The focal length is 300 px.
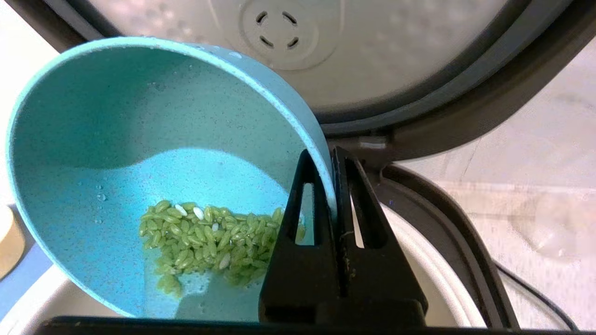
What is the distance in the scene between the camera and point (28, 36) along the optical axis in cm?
33.6

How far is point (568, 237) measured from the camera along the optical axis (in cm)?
36.9

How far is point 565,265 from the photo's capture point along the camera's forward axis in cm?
34.2

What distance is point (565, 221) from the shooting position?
0.374 meters

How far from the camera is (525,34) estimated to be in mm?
136

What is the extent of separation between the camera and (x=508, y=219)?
0.386 meters

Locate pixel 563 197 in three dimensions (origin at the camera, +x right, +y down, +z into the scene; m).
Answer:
(0.326, 0.036, 0.363)

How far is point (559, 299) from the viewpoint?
1.030 feet

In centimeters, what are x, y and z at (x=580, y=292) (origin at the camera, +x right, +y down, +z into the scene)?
(30.4, 13.4, 31.9)

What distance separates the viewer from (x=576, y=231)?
373 mm

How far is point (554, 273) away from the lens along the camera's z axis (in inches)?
13.21
